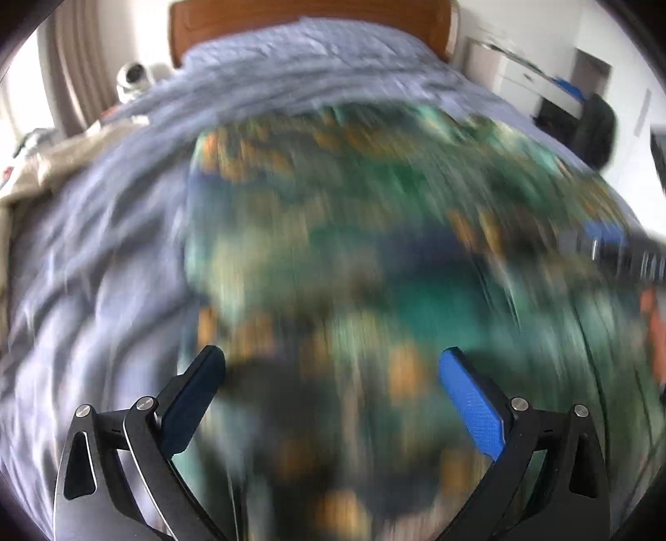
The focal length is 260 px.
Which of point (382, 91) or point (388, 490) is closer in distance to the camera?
point (388, 490)

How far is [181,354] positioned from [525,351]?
188 mm

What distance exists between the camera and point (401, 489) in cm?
7.5

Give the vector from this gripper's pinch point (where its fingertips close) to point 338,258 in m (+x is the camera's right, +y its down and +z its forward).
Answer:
(0.004, -0.045, 0.009)

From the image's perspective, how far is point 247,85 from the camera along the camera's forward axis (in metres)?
0.451

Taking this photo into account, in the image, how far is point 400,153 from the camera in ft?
0.708

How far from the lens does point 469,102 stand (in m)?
0.503

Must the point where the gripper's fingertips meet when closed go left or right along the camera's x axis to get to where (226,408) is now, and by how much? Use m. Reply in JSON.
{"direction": "left", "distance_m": 0.046}

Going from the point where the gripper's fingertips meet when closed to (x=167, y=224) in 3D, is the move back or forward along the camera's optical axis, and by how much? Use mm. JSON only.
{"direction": "forward", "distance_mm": 48}

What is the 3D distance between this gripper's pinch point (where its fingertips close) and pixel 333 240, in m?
0.058

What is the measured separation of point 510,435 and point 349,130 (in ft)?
0.831

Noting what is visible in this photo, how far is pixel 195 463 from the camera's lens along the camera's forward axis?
79 mm

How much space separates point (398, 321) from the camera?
121 millimetres

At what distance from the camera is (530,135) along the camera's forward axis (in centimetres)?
41.4

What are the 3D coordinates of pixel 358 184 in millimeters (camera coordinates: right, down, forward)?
(19, -65, 173)

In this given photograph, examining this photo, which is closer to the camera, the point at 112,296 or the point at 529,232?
the point at 112,296

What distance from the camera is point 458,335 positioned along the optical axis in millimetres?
117

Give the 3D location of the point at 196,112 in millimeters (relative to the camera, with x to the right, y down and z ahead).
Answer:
(-230, -280, 328)

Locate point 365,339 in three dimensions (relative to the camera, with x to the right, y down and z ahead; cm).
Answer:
(1.6, 2.9, 11.6)

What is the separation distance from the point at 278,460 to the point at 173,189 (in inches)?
9.37

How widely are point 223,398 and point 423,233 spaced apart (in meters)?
0.146

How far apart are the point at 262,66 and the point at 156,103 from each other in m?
0.422

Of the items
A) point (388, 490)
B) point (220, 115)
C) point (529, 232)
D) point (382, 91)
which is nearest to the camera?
point (388, 490)

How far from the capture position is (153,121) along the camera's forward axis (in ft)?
1.051

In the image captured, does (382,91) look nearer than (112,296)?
No

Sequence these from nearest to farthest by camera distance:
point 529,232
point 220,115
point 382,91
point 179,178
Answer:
point 529,232 < point 179,178 < point 220,115 < point 382,91

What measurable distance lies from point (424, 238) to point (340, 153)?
0.099m
